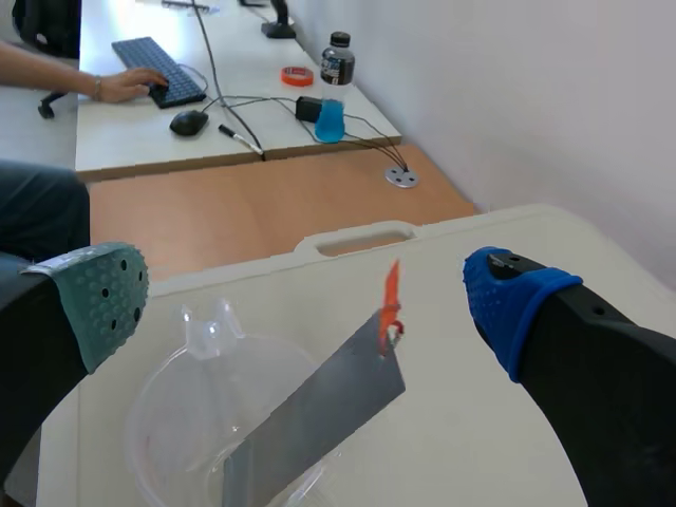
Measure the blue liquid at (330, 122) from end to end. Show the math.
Real span ≈ 9.0 cm
Opposite edges: (330, 99), (330, 142)
Apparent span = 142 - 99 = 43 px
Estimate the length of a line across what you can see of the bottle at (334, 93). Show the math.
Real span ≈ 22.5 cm
Opposite edges: (330, 142), (341, 32)
Apparent span = √((341 - 330)² + (142 - 32)²) = 111 px
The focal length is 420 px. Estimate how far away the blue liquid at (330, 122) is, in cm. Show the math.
Distance = focal length × real span / apparent span = 420 × 9.0 / 43 = 87.9 cm
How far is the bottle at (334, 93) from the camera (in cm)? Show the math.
Distance = focal length × real span / apparent span = 420 × 22.5 / 111 = 85.1 cm
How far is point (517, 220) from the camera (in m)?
0.455
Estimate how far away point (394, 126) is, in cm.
105.4
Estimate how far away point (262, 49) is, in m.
1.259
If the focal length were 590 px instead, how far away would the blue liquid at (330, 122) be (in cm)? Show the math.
Distance = focal length × real span / apparent span = 590 × 9.0 / 43 = 123.5 cm
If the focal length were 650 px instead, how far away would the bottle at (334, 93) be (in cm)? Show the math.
Distance = focal length × real span / apparent span = 650 × 22.5 / 111 = 131.8 cm
